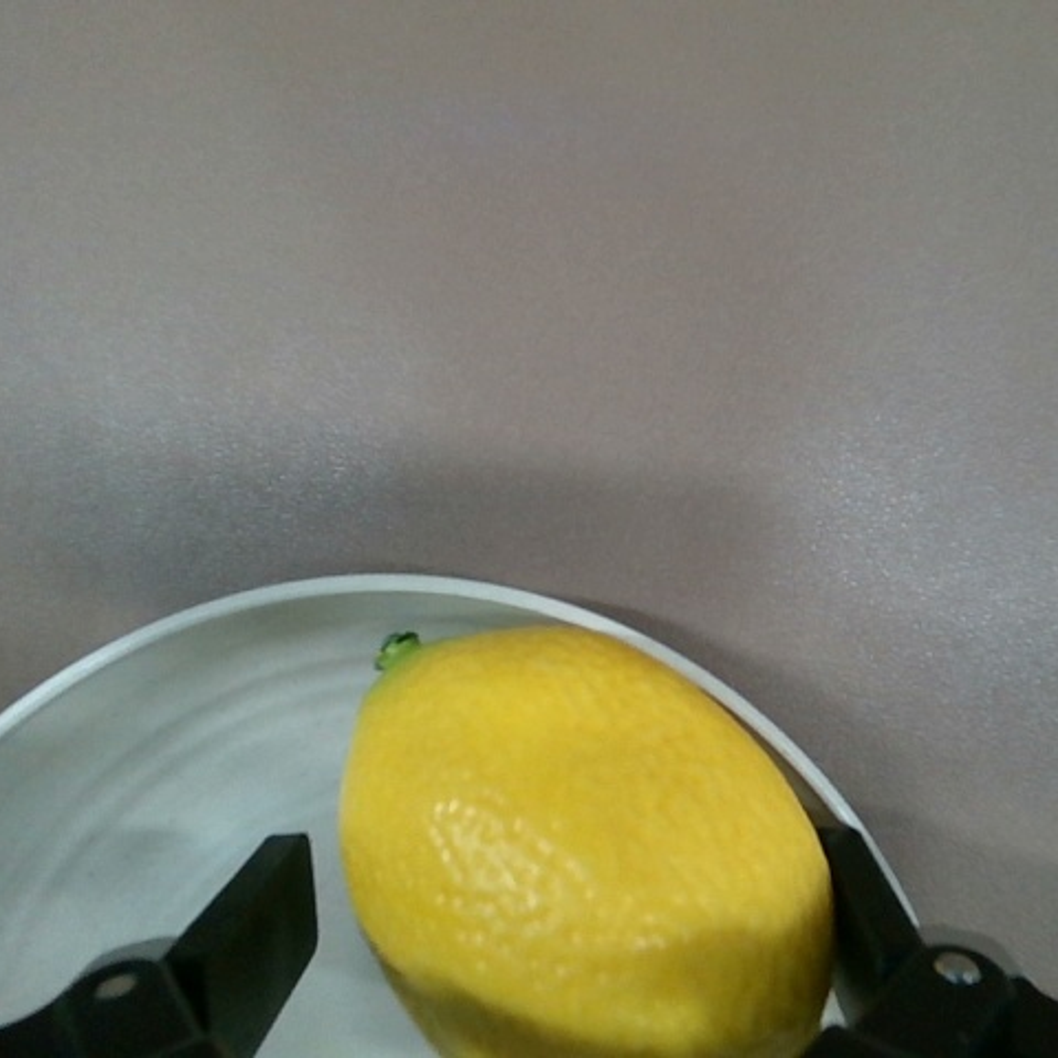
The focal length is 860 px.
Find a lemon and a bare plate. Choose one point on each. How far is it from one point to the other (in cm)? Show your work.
Lemon: pixel (585, 869), depth ≈ 11.4 cm
Bare plate: pixel (84, 825), depth ≈ 15.8 cm
Gap across the image ≈ 9.6 cm
Depth gap = 15.8 - 11.4 = 4.4 cm
Total distance = √(gap across the image² + depth gap²) = √(9.6² + 4.4²) = 10.6 cm
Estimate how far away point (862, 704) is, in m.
0.17
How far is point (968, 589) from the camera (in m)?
0.17
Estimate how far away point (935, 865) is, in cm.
16.4
